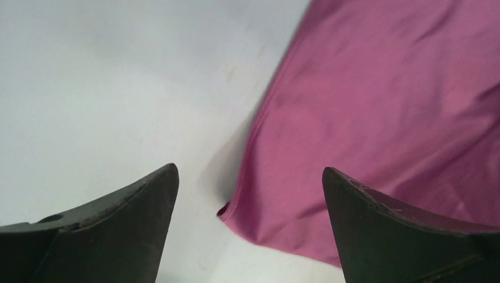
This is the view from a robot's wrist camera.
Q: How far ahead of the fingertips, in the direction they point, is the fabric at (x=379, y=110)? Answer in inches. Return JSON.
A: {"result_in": 3.5}
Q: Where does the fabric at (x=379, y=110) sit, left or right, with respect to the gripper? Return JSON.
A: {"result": "right"}
